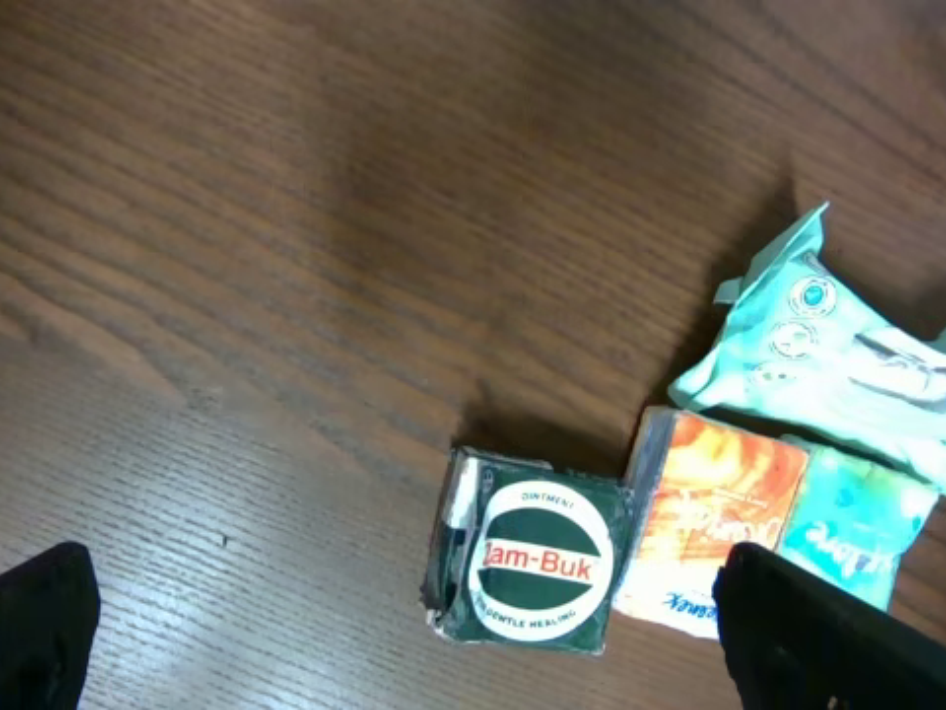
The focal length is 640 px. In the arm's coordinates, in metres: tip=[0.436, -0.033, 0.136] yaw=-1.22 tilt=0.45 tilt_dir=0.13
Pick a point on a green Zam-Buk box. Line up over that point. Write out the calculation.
Green Zam-Buk box: pixel (535, 523)
Going straight down, the gripper lands at: (356, 439)
Offset right in the image ≈ 0.059 m
Offset up in the image ≈ -0.025 m
Image right, in the arm's axes = (cos(yaw), sin(yaw)) = (cos(-1.22), sin(-1.22)) = (0.344, -0.939)
Image up, in the arm's axes = (-sin(yaw), cos(yaw)) = (0.939, 0.344)
Move = offset right × image right + offset up × image up = 0.059 × (0.344, -0.939) + (-0.025) × (0.939, 0.344) = (-0.003, -0.064) m
Goal = tip + move = (0.436, -0.033) + (-0.003, -0.064) = (0.433, -0.097) m
Distance to move = √((-0.003)² + (-0.064)²) = 0.064 m
Lined up before the move (within 0.02 m)? 0.064 ≥ 0.02, so no
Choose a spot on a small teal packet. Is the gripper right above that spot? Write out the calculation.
Small teal packet: pixel (862, 503)
Going straight down, the gripper lands at: (356, 439)
Offset right in the image ≈ 0.173 m
Offset up in the image ≈ -0.018 m
Image right, in the arm's axes = (cos(yaw), sin(yaw)) = (cos(-1.22), sin(-1.22)) = (0.344, -0.939)
Image up, in the arm's axes = (-sin(yaw), cos(yaw)) = (0.939, 0.344)
Move = offset right × image right + offset up × image up = 0.173 × (0.344, -0.939) + (-0.018) × (0.939, 0.344) = (0.043, -0.169) m
Goal = tip + move = (0.436, -0.033) + (0.043, -0.169) = (0.479, -0.202) m
Distance to move = √(0.043² + (-0.169)²) = 0.174 m
Lined up (within 0.02 m)? 0.174 ≥ 0.02, so no
